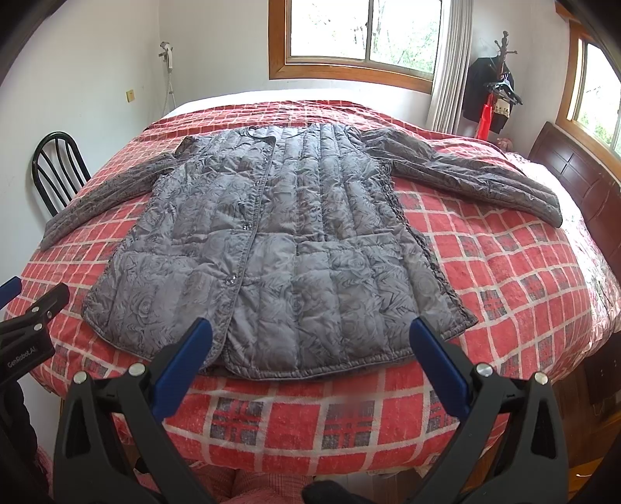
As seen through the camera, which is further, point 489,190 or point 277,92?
point 277,92

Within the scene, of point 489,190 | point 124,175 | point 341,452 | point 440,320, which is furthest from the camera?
point 124,175

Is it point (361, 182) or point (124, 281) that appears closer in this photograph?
point (124, 281)

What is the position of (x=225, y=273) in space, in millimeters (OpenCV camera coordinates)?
(-89, 19, 237)

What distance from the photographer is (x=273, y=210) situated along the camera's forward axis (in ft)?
1.003

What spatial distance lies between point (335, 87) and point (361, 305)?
2.054 metres

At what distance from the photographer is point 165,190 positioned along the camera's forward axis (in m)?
0.346

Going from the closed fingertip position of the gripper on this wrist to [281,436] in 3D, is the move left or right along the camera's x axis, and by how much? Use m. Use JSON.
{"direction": "left", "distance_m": 0.026}

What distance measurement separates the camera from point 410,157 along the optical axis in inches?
16.87

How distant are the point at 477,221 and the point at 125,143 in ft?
6.364

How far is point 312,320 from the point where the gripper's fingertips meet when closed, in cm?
7.8

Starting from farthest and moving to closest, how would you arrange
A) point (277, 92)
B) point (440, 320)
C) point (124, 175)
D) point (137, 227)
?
point (277, 92)
point (124, 175)
point (137, 227)
point (440, 320)

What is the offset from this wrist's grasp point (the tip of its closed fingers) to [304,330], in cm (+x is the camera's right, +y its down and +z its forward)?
(-0.7, 2.9, 7.0)

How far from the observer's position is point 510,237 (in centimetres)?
31.1

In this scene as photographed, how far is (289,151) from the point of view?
0.430 meters

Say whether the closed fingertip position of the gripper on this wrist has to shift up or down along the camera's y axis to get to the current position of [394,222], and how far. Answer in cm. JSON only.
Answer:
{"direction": "up", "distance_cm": 7.9}

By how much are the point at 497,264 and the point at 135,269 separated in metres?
0.492

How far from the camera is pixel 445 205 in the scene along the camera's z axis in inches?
14.35

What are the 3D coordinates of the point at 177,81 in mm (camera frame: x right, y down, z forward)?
(-1115, -1436, 1347)

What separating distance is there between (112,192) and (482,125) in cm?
254.9

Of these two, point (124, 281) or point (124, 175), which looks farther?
point (124, 175)

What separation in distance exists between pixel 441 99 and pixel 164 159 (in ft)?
7.051

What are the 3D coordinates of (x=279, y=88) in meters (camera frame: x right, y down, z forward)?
(-0.270, -1.389, 1.630)

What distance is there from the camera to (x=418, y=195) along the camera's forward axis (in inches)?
14.75

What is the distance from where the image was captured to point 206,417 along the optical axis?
6.13 inches

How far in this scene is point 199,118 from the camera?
2.394 feet

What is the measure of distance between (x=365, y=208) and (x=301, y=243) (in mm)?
100
